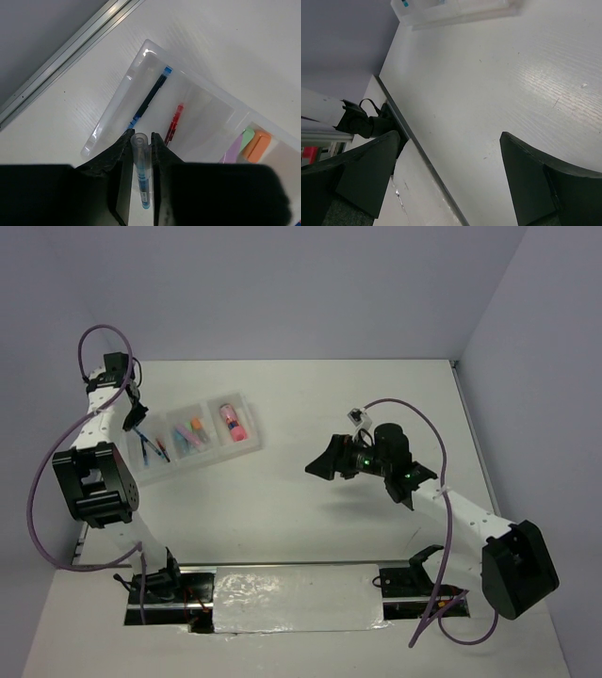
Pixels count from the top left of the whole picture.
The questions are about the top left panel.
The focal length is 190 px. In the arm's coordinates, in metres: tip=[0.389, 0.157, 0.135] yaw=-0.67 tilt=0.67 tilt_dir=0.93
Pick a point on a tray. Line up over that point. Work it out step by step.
Tray: pixel (106, 120)
Going straight down, the gripper lands at: (142, 135)
Gap right in the image ≈ -0.040 m
Gap up in the image ≈ 0.001 m
Image right, in the arm's axes = (cos(yaw), sin(yaw)) = (cos(-0.67), sin(-0.67)) = (0.784, -0.621)
Image up, in the arm's axes = (-sin(yaw), cos(yaw)) = (0.621, 0.784)
Move = gap right · image right + gap up · image up = -0.040 · (0.784, -0.621) + 0.001 · (0.621, 0.784) = (-0.031, 0.026) m
Target = tip + move = (0.389, 0.157) + (-0.031, 0.026) = (0.358, 0.183) m
Distance to move = √((-0.031)² + 0.026²) = 0.040 m
Lined up before moving (within 0.02 m)? 0.040 ≥ 0.02, so no
